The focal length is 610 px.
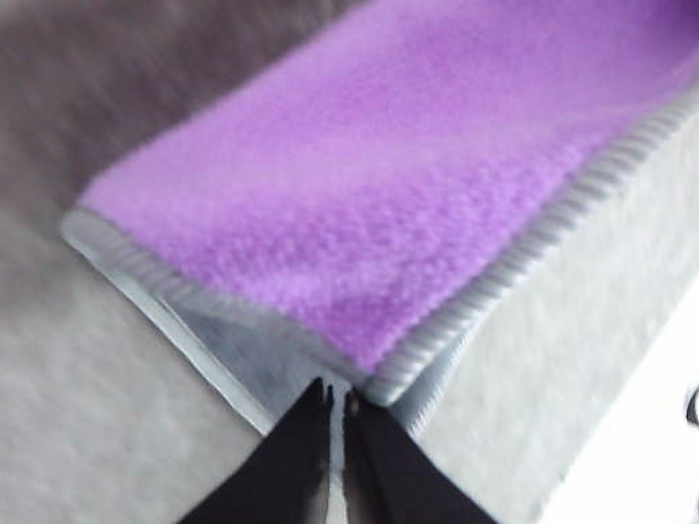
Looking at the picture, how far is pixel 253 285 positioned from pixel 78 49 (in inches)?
2.59

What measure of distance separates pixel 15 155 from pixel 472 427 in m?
0.21

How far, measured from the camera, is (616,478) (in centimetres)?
38.6

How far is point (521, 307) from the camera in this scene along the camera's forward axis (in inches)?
10.66

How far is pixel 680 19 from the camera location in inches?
7.40

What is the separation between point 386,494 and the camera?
81 millimetres

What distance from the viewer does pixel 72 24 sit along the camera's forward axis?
0.430ft

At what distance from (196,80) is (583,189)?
95 millimetres

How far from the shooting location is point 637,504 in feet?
1.37

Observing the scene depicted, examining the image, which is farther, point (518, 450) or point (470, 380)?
point (518, 450)

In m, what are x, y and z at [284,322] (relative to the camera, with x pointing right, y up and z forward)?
(-0.013, -0.012, 0.120)

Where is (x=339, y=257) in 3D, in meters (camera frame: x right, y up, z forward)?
(-0.002, 0.001, 0.126)

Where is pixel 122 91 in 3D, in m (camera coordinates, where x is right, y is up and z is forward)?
(-0.053, 0.040, 0.141)

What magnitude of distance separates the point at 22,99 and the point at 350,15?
0.296 feet

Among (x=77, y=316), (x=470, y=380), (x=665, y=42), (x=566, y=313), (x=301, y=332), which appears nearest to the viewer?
(x=301, y=332)

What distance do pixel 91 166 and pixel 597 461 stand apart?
32.9 cm

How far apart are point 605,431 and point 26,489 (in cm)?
30.8

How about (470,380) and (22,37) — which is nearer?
(22,37)

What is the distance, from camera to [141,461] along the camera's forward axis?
171 mm

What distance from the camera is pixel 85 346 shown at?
0.501 ft

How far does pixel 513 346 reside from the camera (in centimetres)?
27.5

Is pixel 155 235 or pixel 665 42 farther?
pixel 665 42

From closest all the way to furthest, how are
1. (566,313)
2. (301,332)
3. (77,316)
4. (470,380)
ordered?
(301,332) < (77,316) < (470,380) < (566,313)
